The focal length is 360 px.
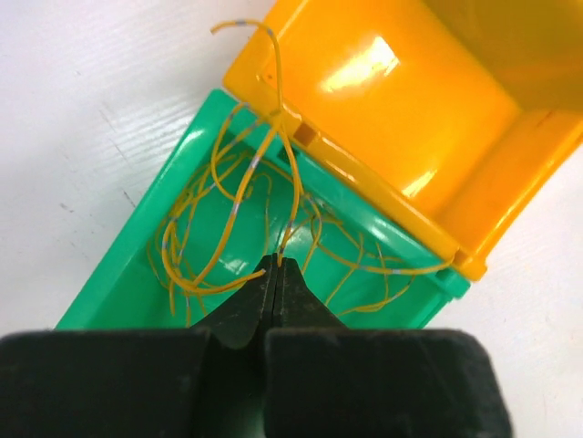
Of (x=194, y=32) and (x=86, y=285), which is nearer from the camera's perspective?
(x=86, y=285)

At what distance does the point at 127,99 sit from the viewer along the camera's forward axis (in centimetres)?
18.8

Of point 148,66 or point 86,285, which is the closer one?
point 86,285

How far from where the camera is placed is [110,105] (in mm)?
188

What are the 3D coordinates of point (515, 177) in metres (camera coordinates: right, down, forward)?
(0.127, -0.027, 0.203)

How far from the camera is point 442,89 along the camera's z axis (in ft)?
0.699

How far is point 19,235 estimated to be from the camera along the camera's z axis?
0.200m

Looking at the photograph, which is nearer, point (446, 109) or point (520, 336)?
point (446, 109)

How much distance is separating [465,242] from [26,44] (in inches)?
10.00

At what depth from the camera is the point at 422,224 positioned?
0.496 ft

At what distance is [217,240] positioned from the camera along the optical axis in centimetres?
21.5

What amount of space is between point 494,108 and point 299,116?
0.516 ft

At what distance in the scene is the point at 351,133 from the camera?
0.212m

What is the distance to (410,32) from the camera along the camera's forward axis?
0.656ft

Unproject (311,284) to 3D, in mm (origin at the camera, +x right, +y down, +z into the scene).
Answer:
(11, 40, 237)

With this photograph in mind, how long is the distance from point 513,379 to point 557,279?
0.093m
